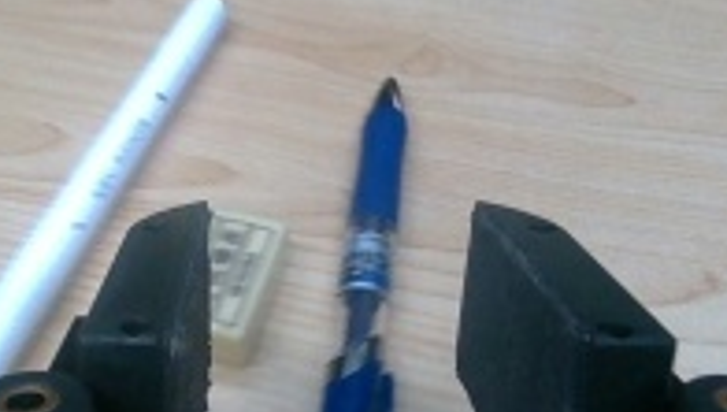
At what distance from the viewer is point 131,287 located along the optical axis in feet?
0.27

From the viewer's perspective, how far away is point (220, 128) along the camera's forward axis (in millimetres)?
218

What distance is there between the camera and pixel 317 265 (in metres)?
0.19

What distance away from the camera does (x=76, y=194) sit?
18.4 cm

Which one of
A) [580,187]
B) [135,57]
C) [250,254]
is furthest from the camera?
[135,57]

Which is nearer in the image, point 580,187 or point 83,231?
point 83,231

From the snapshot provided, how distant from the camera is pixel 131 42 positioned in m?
0.24

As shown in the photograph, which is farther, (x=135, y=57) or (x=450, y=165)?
(x=135, y=57)

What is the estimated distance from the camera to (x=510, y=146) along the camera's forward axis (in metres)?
0.22

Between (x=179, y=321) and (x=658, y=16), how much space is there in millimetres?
221

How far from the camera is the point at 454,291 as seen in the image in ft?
0.61

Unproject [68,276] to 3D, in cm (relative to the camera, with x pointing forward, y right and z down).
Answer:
(17.7, -6.7, 1.6)

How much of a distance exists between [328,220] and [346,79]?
53 mm

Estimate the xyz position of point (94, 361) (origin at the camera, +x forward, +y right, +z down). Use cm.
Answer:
(7.1, -2.5, 1.4)

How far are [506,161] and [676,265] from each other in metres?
0.05

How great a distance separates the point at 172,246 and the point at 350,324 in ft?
0.28

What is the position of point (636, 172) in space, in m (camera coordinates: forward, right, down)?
(0.214, 0.068, -0.008)

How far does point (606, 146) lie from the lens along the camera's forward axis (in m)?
0.22

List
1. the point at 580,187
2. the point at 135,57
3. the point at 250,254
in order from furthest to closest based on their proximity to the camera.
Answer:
the point at 135,57
the point at 580,187
the point at 250,254

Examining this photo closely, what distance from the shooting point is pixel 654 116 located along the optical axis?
228 millimetres

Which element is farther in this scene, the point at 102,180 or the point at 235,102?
the point at 235,102

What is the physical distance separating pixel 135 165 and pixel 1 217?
0.118 feet

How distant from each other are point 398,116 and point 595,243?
0.191 ft
